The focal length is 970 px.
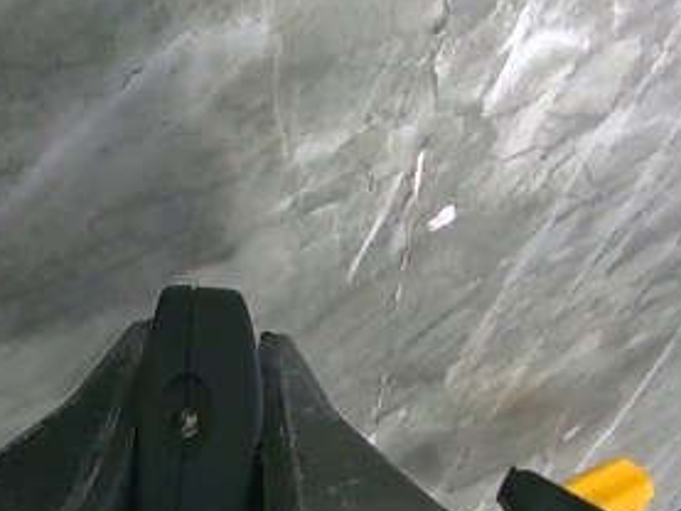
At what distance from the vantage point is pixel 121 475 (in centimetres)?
8.9

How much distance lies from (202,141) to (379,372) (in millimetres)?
90

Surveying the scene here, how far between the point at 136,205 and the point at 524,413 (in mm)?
168

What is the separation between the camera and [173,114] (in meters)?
0.14

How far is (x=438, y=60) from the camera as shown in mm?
162

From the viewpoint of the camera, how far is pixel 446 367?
233mm

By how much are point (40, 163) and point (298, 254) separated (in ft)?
0.19

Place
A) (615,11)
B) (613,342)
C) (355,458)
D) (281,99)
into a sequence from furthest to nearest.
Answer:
(613,342), (615,11), (281,99), (355,458)

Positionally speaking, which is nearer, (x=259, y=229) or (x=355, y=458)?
(x=355, y=458)

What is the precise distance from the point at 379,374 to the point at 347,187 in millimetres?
61

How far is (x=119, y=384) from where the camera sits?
115mm

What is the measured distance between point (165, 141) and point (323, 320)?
0.06 meters

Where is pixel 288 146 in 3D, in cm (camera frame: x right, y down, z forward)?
(-0.8, -1.8, 15.4)

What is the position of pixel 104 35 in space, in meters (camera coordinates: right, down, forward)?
(-0.030, -0.028, 0.121)

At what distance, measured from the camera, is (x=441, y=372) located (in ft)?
0.77

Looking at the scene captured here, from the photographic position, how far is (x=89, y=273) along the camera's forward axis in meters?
0.14

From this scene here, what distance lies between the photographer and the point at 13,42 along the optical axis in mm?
114

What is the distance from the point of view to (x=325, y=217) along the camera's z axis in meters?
0.17

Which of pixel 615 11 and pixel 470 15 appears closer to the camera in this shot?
pixel 470 15

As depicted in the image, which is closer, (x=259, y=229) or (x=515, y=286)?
(x=259, y=229)

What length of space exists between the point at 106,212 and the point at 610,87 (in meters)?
0.11

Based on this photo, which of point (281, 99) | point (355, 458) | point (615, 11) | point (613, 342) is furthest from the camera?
point (613, 342)

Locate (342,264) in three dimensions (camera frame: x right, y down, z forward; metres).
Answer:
(0.000, 0.002, 0.182)
